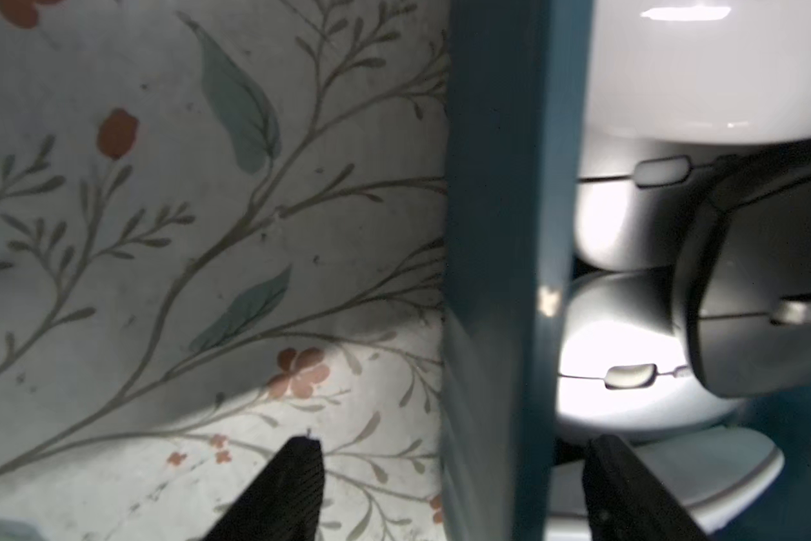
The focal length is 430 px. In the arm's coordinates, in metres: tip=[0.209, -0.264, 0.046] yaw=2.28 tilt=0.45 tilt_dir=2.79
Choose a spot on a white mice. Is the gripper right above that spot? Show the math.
White mice: pixel (717, 467)
Spot straight below the gripper: (402, 369)
Gap right in the image ≈ 0.084 m
Gap up in the image ≈ -0.028 m
Image right, in the arm's axes = (cos(yaw), sin(yaw)) = (cos(2.28), sin(2.28)) = (-0.651, 0.759)
Image up, in the arm's axes = (-sin(yaw), cos(yaw)) = (-0.759, -0.651)
Move = gap right * image right + gap up * image up = 0.084 * (-0.651, 0.759) + (-0.028) * (-0.759, -0.651) = (-0.033, 0.082) m
New position = tip + move = (0.209, -0.264) + (-0.033, 0.082) = (0.176, -0.182) m
Distance to move = sqrt((-0.033)^2 + 0.082^2) = 0.088 m
Lined up (within 0.02 m)? 0.088 >= 0.02, so no
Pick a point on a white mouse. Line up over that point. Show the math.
White mouse: pixel (631, 392)
Spot straight below the gripper: (402, 369)
Gap right in the image ≈ 0.062 m
Gap up in the image ≈ -0.008 m
Image right, in the arm's axes = (cos(yaw), sin(yaw)) = (cos(2.28), sin(2.28)) = (-0.651, 0.759)
Image up, in the arm's axes = (-sin(yaw), cos(yaw)) = (-0.759, -0.651)
Move = gap right * image right + gap up * image up = 0.062 * (-0.651, 0.759) + (-0.008) * (-0.759, -0.651) = (-0.034, 0.052) m
New position = tip + move = (0.209, -0.264) + (-0.034, 0.052) = (0.175, -0.212) m
Distance to move = sqrt((-0.034)^2 + 0.052^2) = 0.062 m
Lined up already (within 0.02 m)? 0.062 >= 0.02, so no
